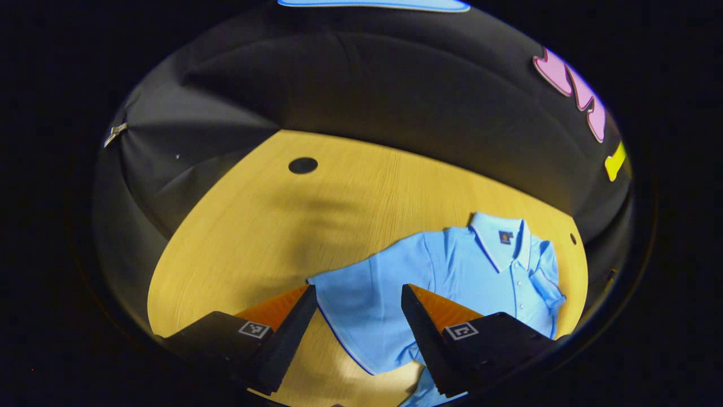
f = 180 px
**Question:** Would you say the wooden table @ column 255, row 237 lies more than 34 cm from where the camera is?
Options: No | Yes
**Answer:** No

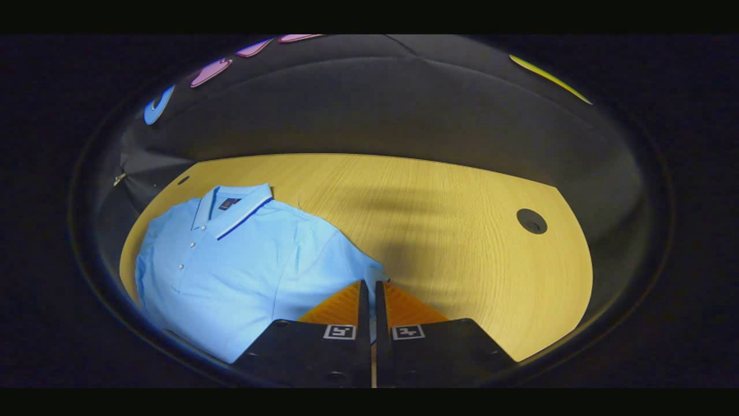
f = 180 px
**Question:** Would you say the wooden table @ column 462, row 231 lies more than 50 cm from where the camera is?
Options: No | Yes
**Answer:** No

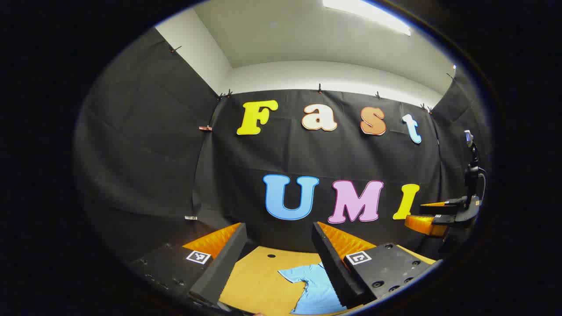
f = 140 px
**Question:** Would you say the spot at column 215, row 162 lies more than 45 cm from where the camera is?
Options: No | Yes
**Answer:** Yes

